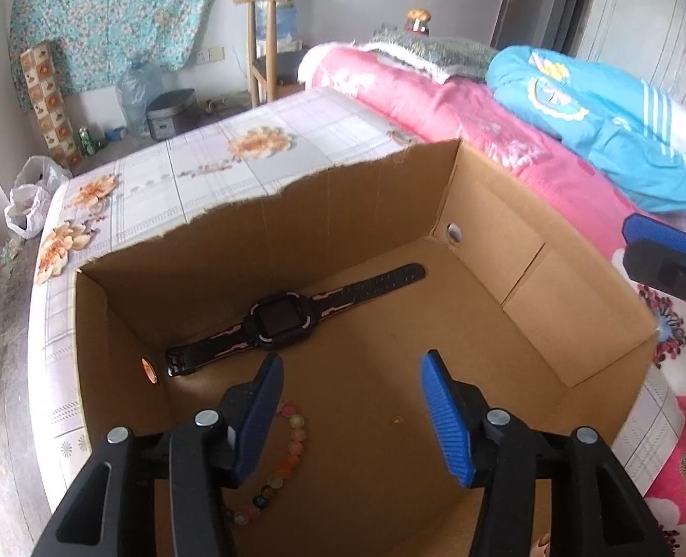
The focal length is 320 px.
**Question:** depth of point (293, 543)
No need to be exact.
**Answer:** Looks like 149 millimetres.

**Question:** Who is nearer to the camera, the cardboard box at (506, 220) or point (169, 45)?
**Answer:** Looks like the cardboard box at (506, 220).

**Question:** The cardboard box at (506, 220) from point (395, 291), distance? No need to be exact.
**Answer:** Just about 113 millimetres.

